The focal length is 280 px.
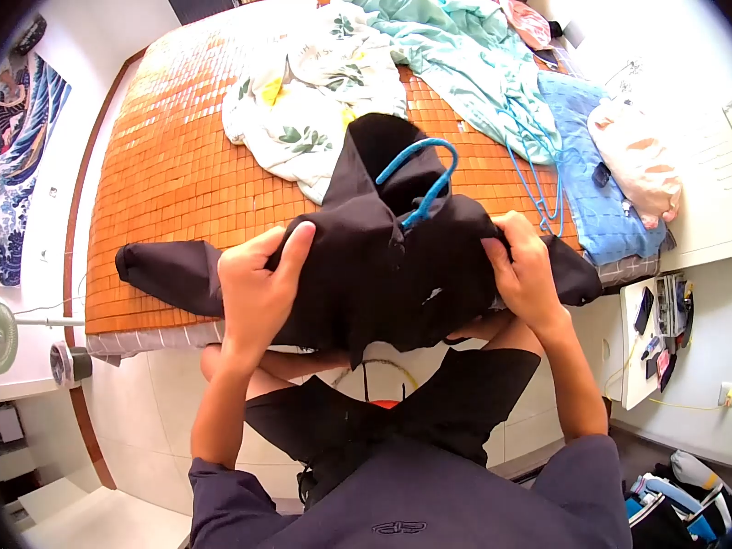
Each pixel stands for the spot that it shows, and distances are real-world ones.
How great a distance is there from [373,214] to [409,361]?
1.143m

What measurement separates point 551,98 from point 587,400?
866 millimetres

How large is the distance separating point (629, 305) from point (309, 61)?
1.223m

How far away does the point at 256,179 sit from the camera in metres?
0.639

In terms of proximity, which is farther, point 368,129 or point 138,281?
point 138,281

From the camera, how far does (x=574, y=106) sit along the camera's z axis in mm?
601

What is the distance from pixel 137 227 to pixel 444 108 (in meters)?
0.945

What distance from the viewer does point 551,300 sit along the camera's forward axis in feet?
0.859

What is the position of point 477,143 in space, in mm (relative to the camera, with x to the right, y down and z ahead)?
(299, -357, 661)

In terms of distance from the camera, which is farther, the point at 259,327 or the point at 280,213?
the point at 280,213

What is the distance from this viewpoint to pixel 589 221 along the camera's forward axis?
1.917ft

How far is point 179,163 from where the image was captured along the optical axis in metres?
0.649

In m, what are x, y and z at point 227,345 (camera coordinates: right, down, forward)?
(-0.136, 0.068, 0.248)

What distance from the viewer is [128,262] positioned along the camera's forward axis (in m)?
0.534

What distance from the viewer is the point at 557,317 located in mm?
267

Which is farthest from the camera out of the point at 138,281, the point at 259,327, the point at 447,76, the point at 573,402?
the point at 447,76

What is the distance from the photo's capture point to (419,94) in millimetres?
685

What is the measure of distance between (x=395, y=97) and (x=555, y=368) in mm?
729

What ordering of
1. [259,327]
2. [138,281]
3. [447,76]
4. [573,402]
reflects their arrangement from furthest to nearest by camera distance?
[447,76], [138,281], [573,402], [259,327]

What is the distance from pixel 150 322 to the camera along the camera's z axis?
0.568 meters

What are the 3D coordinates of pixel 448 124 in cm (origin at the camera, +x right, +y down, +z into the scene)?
(22.3, -41.2, 67.1)

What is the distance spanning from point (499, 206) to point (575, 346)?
455mm

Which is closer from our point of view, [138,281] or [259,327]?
[259,327]
